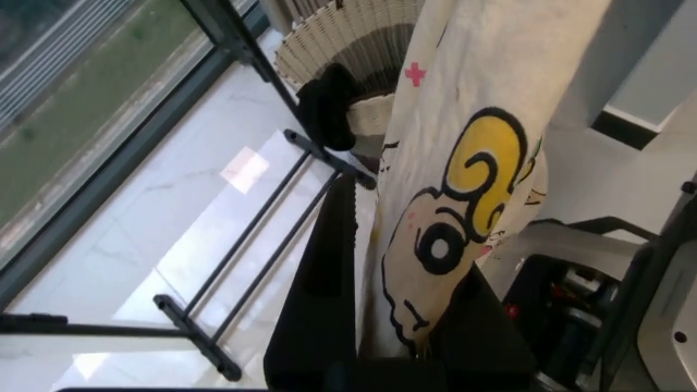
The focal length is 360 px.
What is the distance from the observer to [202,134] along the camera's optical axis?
142.5 centimetres

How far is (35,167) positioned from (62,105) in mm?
243

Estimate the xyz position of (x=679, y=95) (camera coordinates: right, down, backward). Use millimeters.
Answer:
(846, -266, -894)

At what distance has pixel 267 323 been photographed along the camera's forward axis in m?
1.087

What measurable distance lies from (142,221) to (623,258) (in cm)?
146.4

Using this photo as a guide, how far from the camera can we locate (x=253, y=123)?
4.568ft

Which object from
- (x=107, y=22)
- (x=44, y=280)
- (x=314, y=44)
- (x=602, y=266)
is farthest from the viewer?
(x=44, y=280)

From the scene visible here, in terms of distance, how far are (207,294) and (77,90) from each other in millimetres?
827

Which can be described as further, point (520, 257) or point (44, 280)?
point (44, 280)

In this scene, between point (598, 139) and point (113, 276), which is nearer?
point (598, 139)

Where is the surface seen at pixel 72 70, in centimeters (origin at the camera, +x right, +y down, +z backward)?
(-90.2, -43.0, -116.4)

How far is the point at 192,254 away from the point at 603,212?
51.07 inches

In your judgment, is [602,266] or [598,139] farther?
[598,139]

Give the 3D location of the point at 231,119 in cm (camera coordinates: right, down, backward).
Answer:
(-45.6, -32.3, -142.3)

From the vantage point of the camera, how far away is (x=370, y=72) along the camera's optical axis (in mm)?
1132

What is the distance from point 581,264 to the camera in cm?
72.8

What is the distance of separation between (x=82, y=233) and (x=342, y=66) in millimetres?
1245

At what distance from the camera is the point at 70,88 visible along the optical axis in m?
1.186

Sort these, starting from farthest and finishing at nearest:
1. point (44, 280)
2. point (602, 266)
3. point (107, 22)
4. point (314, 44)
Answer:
point (44, 280) → point (107, 22) → point (314, 44) → point (602, 266)

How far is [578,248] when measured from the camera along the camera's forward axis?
740 millimetres

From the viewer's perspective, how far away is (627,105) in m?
0.955

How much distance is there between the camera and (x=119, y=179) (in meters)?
1.403

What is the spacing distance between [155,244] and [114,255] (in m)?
0.167
